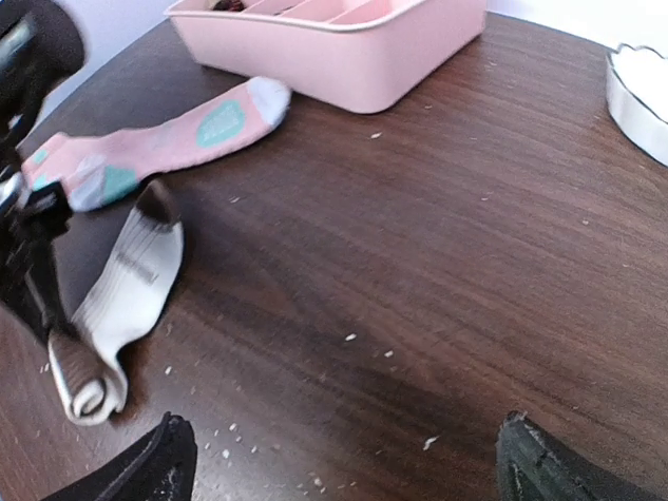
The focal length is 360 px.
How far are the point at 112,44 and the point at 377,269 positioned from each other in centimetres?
71.9

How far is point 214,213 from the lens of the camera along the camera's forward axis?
9.58 inches

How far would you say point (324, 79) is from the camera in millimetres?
257

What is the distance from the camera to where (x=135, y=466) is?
0.207 ft

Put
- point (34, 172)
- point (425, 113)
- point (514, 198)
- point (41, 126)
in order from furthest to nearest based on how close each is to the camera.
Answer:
1. point (41, 126)
2. point (34, 172)
3. point (425, 113)
4. point (514, 198)

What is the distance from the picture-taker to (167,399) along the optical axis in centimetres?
17.8

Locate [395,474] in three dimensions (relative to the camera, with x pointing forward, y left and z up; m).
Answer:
(0.141, -0.028, -0.103)

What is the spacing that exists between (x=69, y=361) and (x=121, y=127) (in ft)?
0.949

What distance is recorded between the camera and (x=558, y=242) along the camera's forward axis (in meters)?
0.184

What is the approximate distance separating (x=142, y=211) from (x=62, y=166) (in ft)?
0.670

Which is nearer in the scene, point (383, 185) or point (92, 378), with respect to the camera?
point (92, 378)

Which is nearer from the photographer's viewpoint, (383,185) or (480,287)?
(480,287)

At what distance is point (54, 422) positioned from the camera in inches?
7.01

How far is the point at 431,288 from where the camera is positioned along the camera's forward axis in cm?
18.6

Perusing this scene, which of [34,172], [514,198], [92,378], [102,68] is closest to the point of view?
[92,378]

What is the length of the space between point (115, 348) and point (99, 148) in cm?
24.8

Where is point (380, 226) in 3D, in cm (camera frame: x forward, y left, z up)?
(21.2, -2.8, 1.4)

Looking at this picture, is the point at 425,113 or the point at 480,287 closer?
the point at 480,287

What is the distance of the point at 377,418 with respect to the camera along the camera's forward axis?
15.7 cm

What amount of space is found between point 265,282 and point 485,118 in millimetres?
202

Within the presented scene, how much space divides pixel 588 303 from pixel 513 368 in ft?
0.197

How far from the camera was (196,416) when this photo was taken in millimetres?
171

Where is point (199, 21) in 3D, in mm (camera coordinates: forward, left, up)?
(295, 137, 232)
